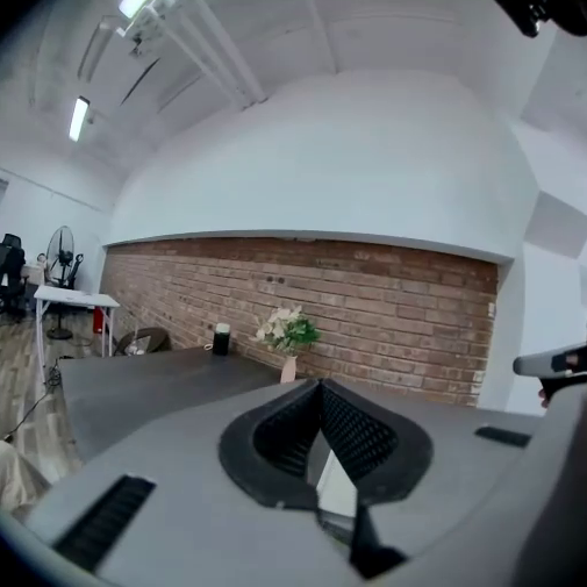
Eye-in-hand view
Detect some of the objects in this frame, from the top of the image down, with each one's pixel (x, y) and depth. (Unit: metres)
1. white flower bouquet: [286, 330], 0.646 m
2. black cylindrical container: [221, 337], 0.828 m
3. white vase: [288, 373], 0.675 m

